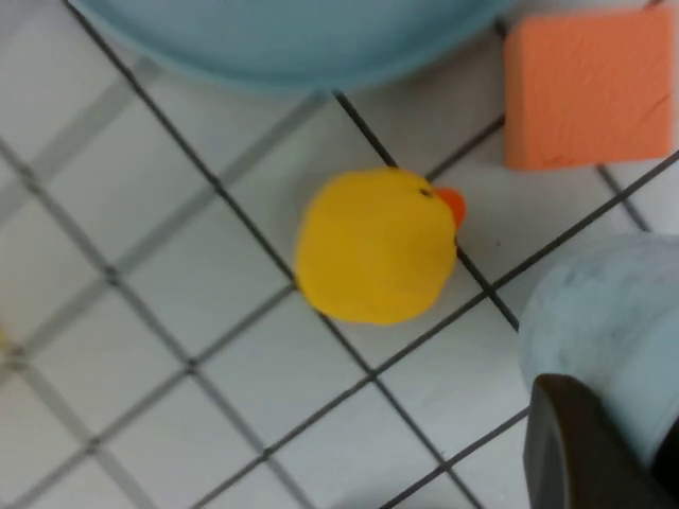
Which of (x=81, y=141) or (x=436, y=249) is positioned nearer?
(x=436, y=249)

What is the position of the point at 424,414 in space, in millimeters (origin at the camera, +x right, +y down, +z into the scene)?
(31, 56, 237)

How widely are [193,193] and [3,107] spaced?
0.073m

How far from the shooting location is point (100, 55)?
8.83 inches

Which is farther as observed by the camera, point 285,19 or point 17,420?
point 17,420

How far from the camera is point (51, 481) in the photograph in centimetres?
25.3

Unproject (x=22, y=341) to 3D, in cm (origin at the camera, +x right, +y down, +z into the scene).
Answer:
(-12.0, 3.0, 24.5)

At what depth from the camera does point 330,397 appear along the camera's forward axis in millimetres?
239

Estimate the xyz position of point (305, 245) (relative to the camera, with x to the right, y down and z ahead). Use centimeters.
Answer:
(-1.2, -0.5, 20.9)

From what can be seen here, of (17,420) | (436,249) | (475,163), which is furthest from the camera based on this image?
(17,420)

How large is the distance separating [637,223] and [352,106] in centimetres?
10.4

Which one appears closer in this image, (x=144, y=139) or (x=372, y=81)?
(x=372, y=81)

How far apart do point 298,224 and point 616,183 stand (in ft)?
0.358

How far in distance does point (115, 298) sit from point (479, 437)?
14.3 cm

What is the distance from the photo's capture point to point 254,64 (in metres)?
0.218

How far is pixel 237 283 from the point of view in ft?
0.771

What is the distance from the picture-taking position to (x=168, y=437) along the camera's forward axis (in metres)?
0.246

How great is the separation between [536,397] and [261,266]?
0.138 metres

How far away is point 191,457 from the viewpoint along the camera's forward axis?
0.247 metres

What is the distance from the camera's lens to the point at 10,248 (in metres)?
0.239

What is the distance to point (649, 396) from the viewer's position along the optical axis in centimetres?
10.0

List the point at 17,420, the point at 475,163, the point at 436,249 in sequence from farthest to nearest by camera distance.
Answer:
the point at 17,420 > the point at 475,163 > the point at 436,249

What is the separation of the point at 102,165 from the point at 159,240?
3.3 cm
